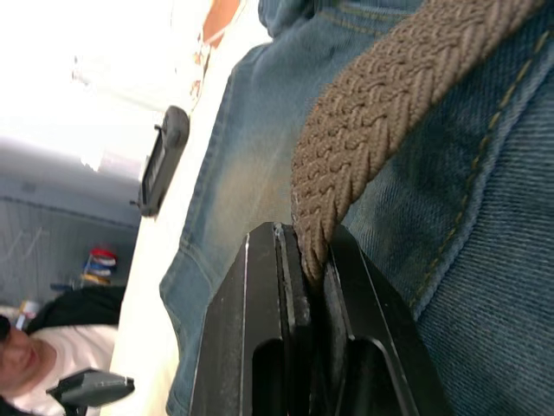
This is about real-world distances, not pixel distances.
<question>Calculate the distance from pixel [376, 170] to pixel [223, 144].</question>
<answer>0.280 meters</answer>
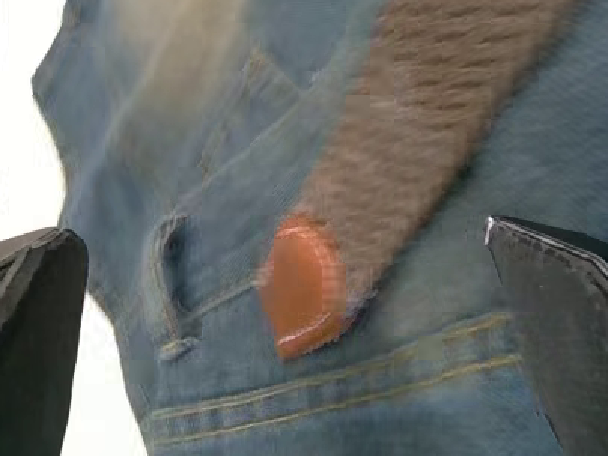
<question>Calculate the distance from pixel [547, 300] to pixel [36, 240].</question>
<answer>0.074 meters</answer>
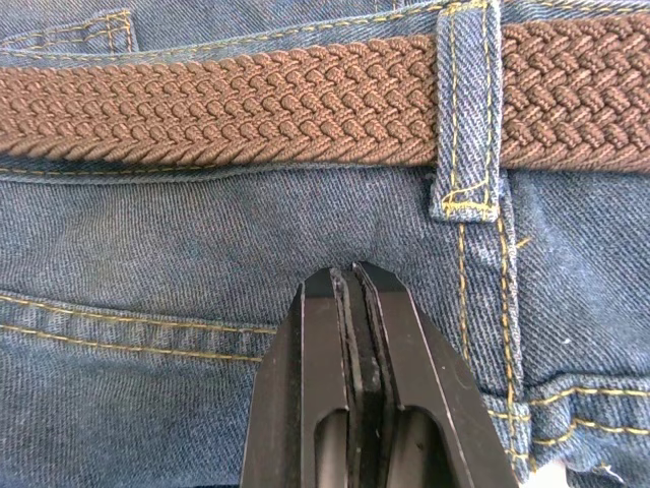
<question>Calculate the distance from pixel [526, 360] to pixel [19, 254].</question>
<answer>0.132 meters</answer>
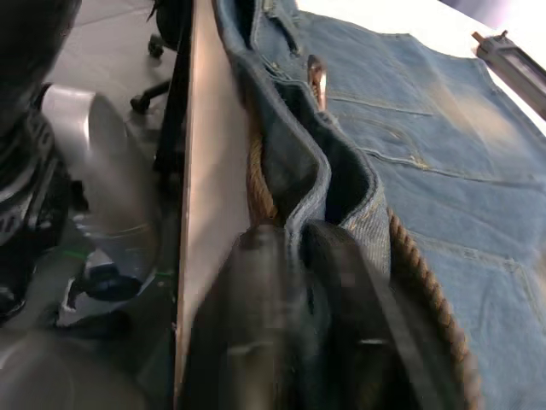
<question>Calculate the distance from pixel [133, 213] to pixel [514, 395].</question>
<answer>0.407 meters</answer>
